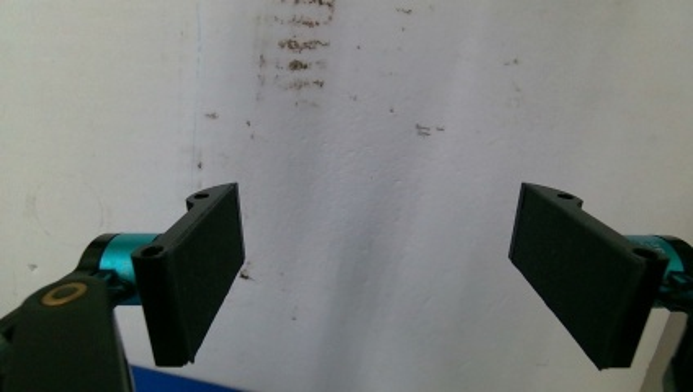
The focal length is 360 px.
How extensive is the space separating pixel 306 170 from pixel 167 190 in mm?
91

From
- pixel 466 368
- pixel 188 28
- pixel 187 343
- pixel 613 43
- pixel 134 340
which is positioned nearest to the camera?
pixel 187 343

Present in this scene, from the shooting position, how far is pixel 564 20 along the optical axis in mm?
185

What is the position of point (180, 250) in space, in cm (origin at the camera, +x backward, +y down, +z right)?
(-7.1, 1.1, -3.4)

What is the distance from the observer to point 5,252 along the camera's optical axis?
0.247 meters

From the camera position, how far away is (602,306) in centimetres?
7.3

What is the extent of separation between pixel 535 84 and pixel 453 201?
0.077 m

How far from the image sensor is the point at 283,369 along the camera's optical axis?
240 millimetres

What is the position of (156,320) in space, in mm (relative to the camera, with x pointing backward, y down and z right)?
(-70, 25, -38)

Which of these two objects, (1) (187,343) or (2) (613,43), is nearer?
(1) (187,343)

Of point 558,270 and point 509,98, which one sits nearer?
point 558,270

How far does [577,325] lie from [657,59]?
0.599 feet

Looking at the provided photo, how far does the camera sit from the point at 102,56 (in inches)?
8.42

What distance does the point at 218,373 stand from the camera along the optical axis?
0.807ft

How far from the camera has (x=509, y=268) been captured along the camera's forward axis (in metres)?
0.212

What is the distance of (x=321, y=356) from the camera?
23.5cm

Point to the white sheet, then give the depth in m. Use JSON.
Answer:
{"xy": [368, 164], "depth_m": 0.209}

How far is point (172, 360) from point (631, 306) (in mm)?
91
